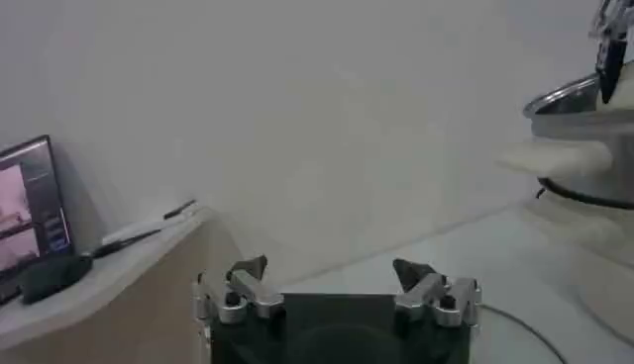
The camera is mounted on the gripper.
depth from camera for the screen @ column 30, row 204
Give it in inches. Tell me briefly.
23.9 inches, roughly.

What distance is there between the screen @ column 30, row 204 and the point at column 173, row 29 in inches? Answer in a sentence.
It comes to 16.6 inches.

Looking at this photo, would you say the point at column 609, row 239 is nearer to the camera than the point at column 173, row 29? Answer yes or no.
Yes.

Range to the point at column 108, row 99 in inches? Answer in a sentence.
The camera is 23.7 inches from the point at column 108, row 99.

